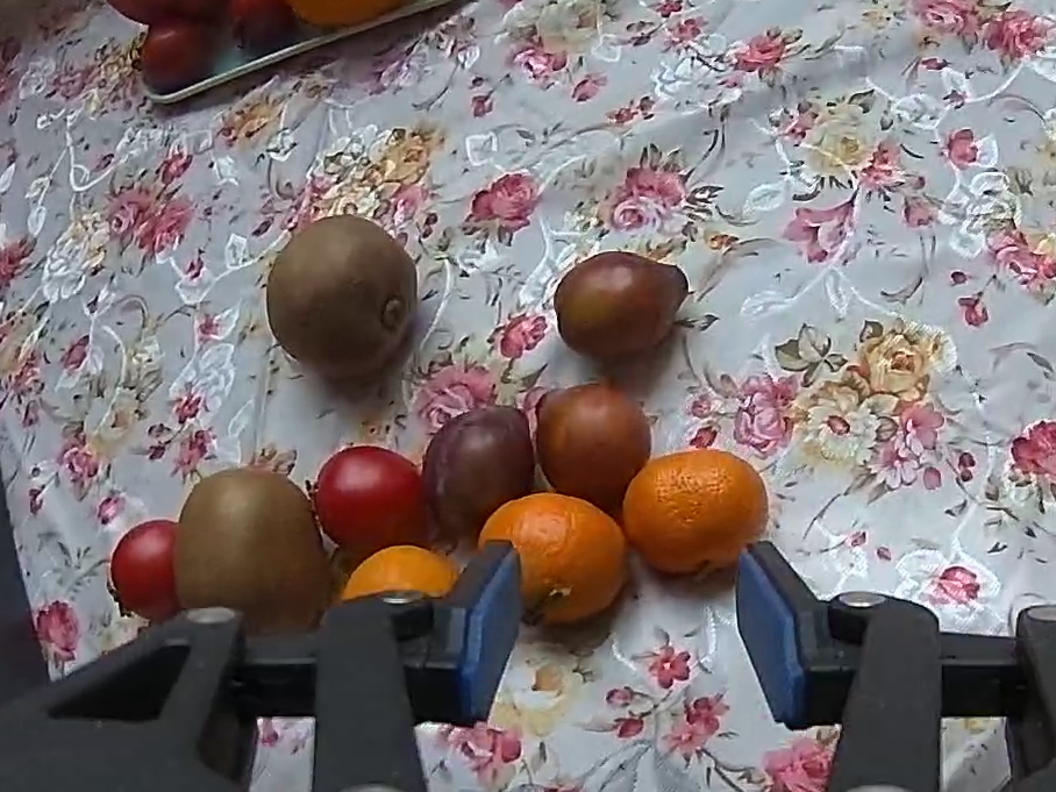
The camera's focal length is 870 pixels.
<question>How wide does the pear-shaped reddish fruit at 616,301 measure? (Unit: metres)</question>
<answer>0.038 m</answer>
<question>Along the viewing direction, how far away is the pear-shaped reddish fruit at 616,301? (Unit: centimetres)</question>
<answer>26.3 cm</answer>
